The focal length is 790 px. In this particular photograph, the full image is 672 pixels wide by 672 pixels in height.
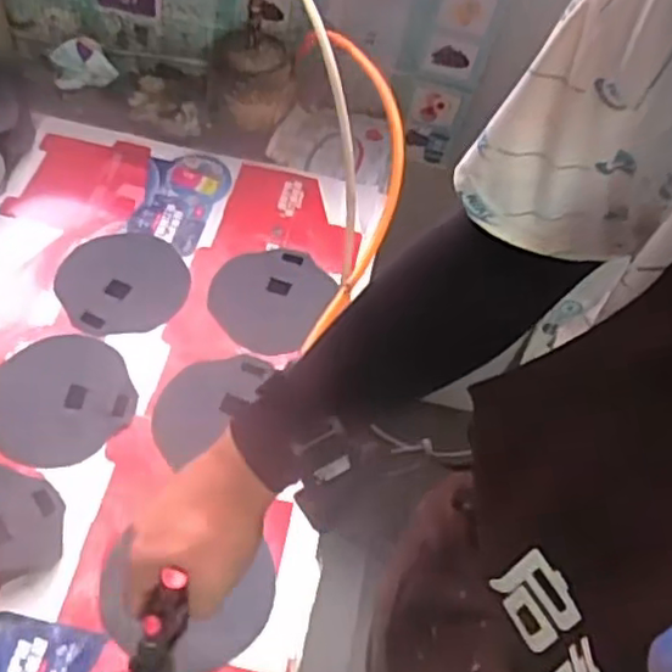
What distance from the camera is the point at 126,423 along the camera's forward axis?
811mm

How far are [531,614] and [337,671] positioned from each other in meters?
1.114

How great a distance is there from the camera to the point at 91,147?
1.052 m

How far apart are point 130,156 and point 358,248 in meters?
0.339

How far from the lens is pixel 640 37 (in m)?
0.286

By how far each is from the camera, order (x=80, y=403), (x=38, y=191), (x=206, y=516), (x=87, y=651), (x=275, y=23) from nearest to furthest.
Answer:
(x=206, y=516) < (x=87, y=651) < (x=80, y=403) < (x=38, y=191) < (x=275, y=23)

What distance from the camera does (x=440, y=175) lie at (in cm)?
125.8

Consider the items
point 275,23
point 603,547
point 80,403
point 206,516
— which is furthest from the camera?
point 275,23

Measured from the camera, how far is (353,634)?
138.5cm

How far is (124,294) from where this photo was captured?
2.982 ft

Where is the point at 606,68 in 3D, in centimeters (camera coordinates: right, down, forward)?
(10.7, -10.6, 30.5)

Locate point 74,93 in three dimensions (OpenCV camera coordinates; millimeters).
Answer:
(-380, -354, 1100)

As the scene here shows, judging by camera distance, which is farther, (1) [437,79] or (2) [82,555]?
(1) [437,79]

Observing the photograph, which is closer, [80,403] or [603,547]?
[603,547]

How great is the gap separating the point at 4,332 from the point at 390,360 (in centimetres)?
49.8

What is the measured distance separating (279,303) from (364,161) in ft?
1.000

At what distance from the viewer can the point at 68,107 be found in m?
1.069

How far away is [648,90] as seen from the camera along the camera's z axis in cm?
30.1

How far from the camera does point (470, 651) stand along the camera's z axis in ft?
1.486

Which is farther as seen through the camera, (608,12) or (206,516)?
(206,516)

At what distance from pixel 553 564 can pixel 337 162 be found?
2.704 feet

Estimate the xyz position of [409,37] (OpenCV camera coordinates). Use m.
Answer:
(0.109, -0.444, 1.131)

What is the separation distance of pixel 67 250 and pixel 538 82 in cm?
72.7
